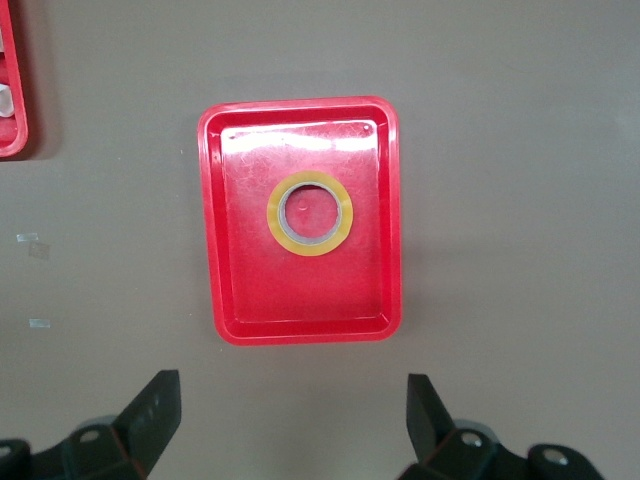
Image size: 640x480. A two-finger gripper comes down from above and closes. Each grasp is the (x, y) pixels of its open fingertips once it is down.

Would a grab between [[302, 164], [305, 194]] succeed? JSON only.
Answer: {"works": true}

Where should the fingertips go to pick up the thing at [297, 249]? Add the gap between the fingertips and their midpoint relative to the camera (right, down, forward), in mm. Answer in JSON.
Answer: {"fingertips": [[269, 186], [295, 203]], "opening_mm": 42, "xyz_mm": [-54, -63, 527]}

